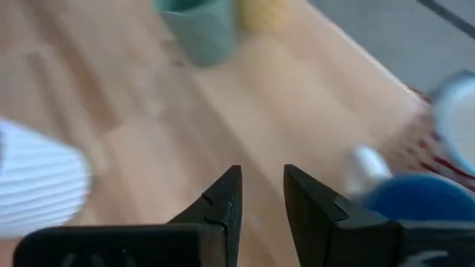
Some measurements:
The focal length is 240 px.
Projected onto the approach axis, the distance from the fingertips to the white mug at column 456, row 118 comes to 6.4 cm.
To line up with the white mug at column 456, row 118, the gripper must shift right.
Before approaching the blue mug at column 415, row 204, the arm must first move 10.6 cm to the right and 4.5 cm down.
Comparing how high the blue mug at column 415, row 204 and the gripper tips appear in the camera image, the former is lower.
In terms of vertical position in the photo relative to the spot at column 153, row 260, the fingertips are further up.
